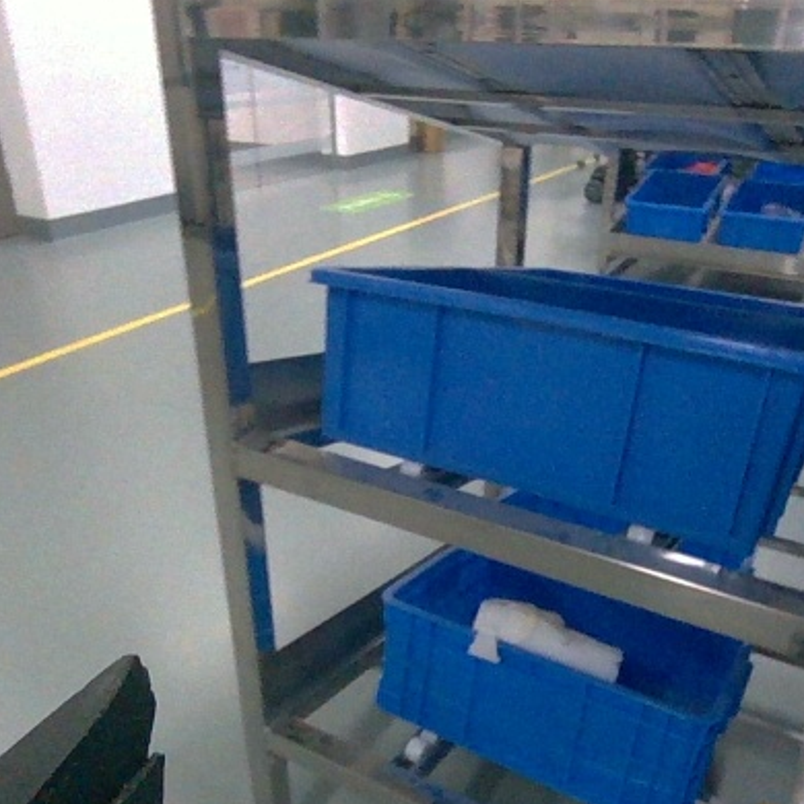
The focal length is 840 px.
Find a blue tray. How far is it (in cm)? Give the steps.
Position in the image: (625, 747)
Opposite edges: (385, 607), (714, 745)
Size in pixels = sqrt((714 - 385)**2 + (745 - 607)**2) = 357 px
Actual size ~ 41.1 cm
Distance = focal length * actual size / size in pixels = 840 * 41.1 / 357 = 96.7 cm
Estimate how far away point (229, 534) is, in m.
0.92
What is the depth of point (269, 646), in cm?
103.1
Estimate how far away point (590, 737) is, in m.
0.94
